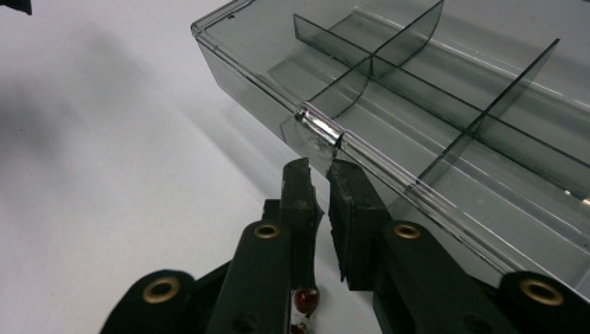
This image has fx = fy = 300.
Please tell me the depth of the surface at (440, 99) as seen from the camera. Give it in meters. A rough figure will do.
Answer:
0.14 m
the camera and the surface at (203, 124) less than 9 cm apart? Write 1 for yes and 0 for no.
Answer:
0
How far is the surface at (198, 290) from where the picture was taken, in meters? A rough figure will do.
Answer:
0.06 m
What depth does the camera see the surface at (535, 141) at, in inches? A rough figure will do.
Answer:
5 in
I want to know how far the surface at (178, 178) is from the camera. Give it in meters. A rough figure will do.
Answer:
0.16 m
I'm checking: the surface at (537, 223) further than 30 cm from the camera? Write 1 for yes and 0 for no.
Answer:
0
